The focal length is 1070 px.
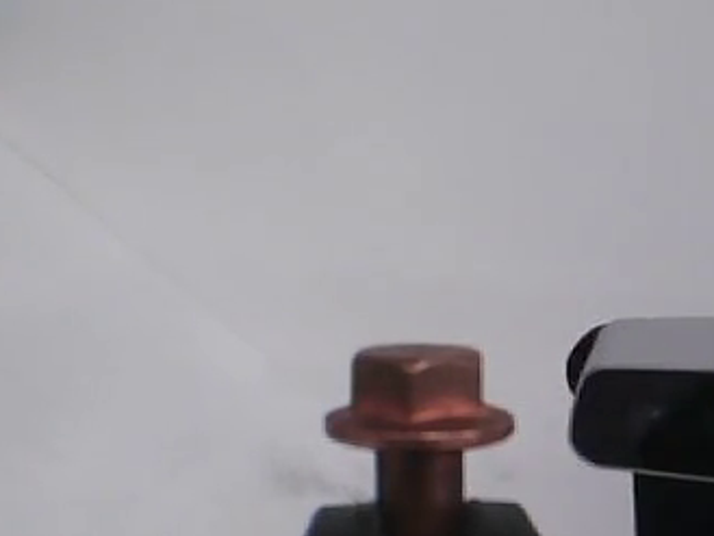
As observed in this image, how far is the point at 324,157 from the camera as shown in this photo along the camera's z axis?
0.650 m

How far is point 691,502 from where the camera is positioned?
0.723 feet

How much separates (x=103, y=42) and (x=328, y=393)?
0.264 m

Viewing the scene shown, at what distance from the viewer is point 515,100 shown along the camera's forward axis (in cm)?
60.2

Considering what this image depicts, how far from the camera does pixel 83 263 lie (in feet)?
2.261

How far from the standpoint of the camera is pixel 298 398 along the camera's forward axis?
71.1cm

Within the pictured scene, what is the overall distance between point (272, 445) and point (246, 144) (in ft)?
0.611

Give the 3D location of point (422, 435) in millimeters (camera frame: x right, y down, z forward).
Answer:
(6, 17, 105)

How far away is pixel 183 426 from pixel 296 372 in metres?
0.098

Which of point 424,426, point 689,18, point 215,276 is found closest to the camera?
point 424,426

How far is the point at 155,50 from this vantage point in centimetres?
67.8

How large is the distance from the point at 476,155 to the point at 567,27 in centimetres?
8.7

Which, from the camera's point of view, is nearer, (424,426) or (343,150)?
(424,426)

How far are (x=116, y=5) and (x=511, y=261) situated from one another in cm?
29.5

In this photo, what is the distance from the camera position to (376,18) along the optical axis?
2.041ft

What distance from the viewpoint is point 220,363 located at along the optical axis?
69.2 cm

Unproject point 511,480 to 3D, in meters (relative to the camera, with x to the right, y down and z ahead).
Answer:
(0.093, 0.129, 0.644)

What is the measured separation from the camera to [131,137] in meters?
0.695

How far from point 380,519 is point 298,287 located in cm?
56.5

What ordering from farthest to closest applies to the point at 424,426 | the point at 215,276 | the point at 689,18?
the point at 215,276 > the point at 689,18 > the point at 424,426

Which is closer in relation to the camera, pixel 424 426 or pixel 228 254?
pixel 424 426

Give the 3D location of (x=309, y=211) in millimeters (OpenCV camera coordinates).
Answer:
(-29, -35, 660)

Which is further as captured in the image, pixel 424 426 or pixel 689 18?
pixel 689 18
